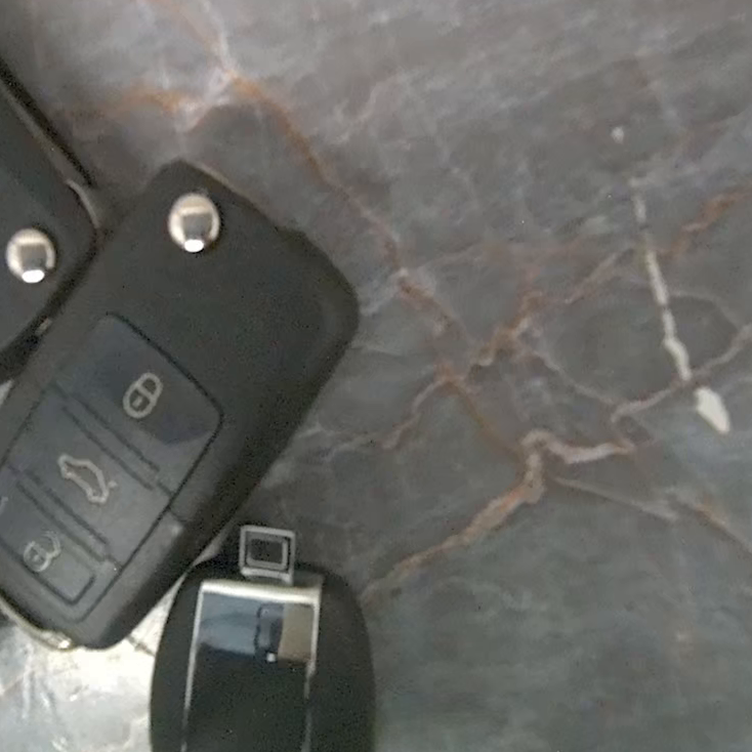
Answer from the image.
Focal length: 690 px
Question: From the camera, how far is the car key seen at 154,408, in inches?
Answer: 3.5 in.

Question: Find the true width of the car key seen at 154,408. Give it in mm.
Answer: 33 mm.

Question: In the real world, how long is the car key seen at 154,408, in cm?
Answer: 6.3 cm.

